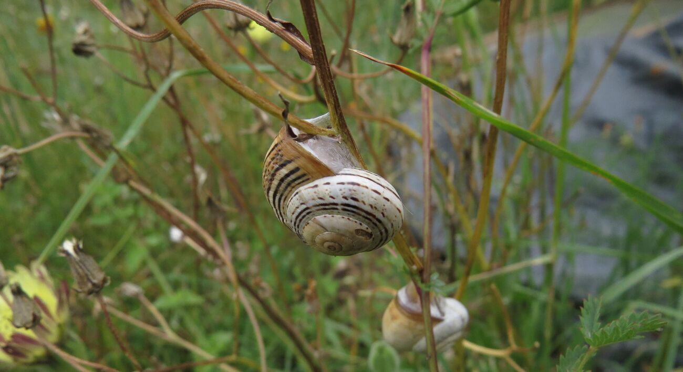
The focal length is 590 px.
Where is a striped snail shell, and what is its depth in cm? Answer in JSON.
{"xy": [328, 193], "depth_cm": 6.9}
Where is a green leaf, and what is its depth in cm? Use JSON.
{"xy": [122, 147], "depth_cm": 11.0}
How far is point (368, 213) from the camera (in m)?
0.07
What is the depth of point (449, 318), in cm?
8.4
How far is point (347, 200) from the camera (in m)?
0.07
